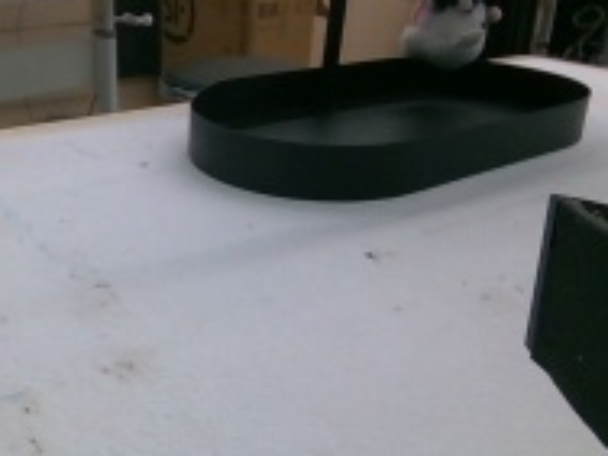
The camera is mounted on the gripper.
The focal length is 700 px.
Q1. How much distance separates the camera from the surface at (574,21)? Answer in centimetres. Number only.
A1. 292.2

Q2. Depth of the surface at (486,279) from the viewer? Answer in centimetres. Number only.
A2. 30.4

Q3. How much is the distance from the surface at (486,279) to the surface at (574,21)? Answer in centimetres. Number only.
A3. 291.6

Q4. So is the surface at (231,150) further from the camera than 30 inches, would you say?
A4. no

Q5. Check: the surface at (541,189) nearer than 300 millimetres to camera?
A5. no

